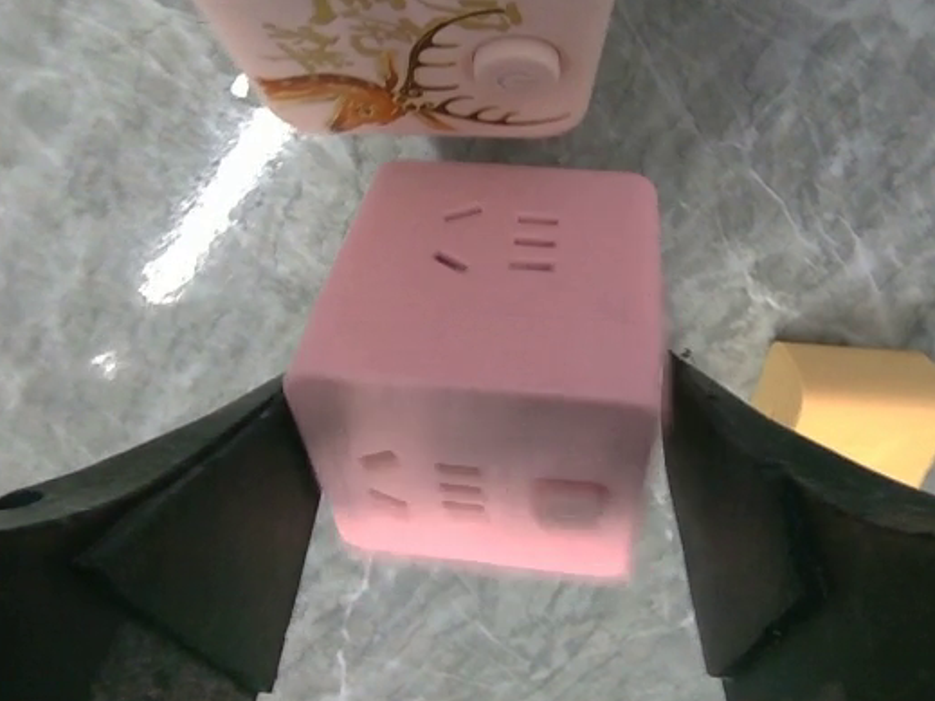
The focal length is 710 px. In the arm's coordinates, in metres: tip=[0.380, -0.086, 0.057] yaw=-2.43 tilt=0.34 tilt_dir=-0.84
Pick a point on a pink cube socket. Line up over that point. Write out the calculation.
Pink cube socket: pixel (492, 364)
Going straight down, the gripper lands at: (494, 376)
Error right in the picture ≈ 0.002 m
Error up in the picture ≈ 0.026 m
Picture right, in the arm's axes = (cos(yaw), sin(yaw)) = (cos(-2.43), sin(-2.43)) = (-0.757, -0.653)
Picture up, in the arm's axes = (-sin(yaw), cos(yaw)) = (0.653, -0.757)
Move = error right * picture right + error up * picture up = 0.002 * (-0.757, -0.653) + 0.026 * (0.653, -0.757) = (0.015, -0.021) m
New position = tip + move = (0.380, -0.086) + (0.015, -0.021) = (0.395, -0.107) m
Length of the move = sqrt(0.015^2 + (-0.021)^2) = 0.026 m
Lined up already (within 0.02 m)? 0.026 >= 0.02, so no
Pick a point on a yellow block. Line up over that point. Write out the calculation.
Yellow block: pixel (858, 406)
Going straight down, the gripper lands at: (494, 376)
Error right in the picture ≈ 0.091 m
Error up in the picture ≈ -0.027 m
Picture right, in the arm's axes = (cos(yaw), sin(yaw)) = (cos(-2.43), sin(-2.43)) = (-0.757, -0.653)
Picture up, in the arm's axes = (-sin(yaw), cos(yaw)) = (0.653, -0.757)
Move = error right * picture right + error up * picture up = 0.091 * (-0.757, -0.653) + (-0.027) * (0.653, -0.757) = (-0.087, -0.039) m
New position = tip + move = (0.380, -0.086) + (-0.087, -0.039) = (0.293, -0.125) m
Length of the move = sqrt((-0.087)^2 + (-0.039)^2) = 0.095 m
Lined up already (within 0.02 m)? 0.095 >= 0.02, so no
